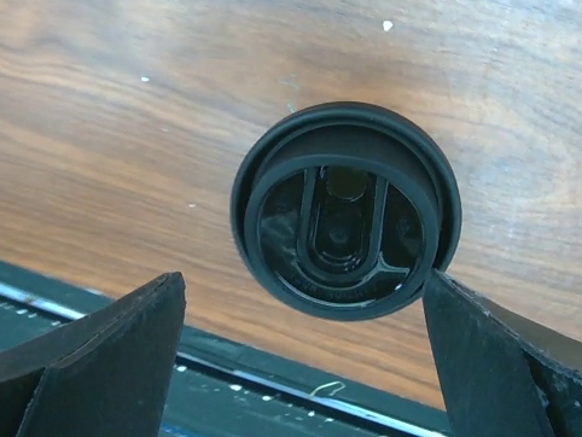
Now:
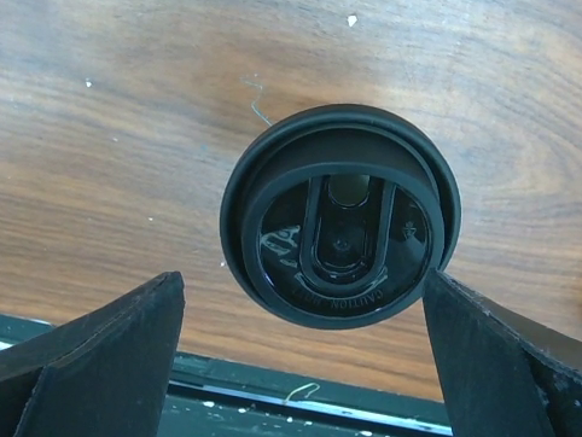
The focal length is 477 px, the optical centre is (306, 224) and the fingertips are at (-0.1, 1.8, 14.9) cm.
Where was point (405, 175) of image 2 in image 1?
[397, 172]
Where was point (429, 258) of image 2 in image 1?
[422, 256]
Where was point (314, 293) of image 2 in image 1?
[310, 281]
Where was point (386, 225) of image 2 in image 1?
[380, 219]
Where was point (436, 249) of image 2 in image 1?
[429, 247]
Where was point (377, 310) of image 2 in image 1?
[370, 303]
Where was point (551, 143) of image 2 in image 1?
out of view
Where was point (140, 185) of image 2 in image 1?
[184, 173]
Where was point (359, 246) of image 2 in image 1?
[355, 239]
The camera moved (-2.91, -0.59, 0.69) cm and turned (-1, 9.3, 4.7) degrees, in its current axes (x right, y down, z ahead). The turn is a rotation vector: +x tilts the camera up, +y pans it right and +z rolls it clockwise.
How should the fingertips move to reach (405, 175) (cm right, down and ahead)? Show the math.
In image 1: (397, 172)
Lens distortion: small
With the camera's turn undone = (397, 172) rotated by (1, -9.3, -4.7) degrees = (314, 160)
Disparity in x = 314 − 405 = -91 px
Pixels from centre = 314 − 306 = 8 px
Depth = (focal length × move right − pixels from centre × move ahead) ÷ disparity = (477 × (-2.91) − 8 × 0.69) ÷ (-91) = (-1388.07 − 5.52) ÷ (-91) = -1393.59 ÷ (-91) = 15.3 cm
Right of the camera = (x − centre x) × depth ÷ focal length = (405 − 306) × 15.3 ÷ 477 = 3.2 cm
Down from the camera = (y − centre y) × depth ÷ focal length = (175 − 224) × 15.3 ÷ 477 = -1.6 cm
From the fingertips = (right, down, depth) − fingertips = (3.2, -1.6, 15.3) − (-0.1, 1.8, 14.9) = (3.3, -3.4, 0.4) cm
Between the fingers? no
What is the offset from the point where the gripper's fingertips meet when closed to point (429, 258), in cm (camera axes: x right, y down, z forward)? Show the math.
In image 1: (422, 256)
Lens distortion: small
With the camera's turn undone = (422, 256) rotated by (1, -9.3, -4.7) degrees = (344, 241)
Disparity in x = 344 − 429 = -85 px
Pixels from centre = 344 − 306 = 38 px
Depth = (focal length × move right − pixels from centre × move ahead) ÷ disparity = (477 × (-2.91) − 38 × 0.69) ÷ (-85) = (-1388.07 − 26.22) ÷ (-85) = -1414.29 ÷ (-85) = 16.6 cm
Right of the camera = (x − centre x) × depth ÷ focal length = (429 − 306) × 16.6 ÷ 477 = 4.3 cm
Down from the camera = (y − centre y) × depth ÷ focal length = (258 − 224) × 16.6 ÷ 477 = 1.2 cm
From the fingertips = (right, down, depth) − fingertips = (4.3, 1.2, 16.6) − (-0.1, 1.8, 14.9) = (4.4, -0.6, 1.7) cm
Between the fingers? no
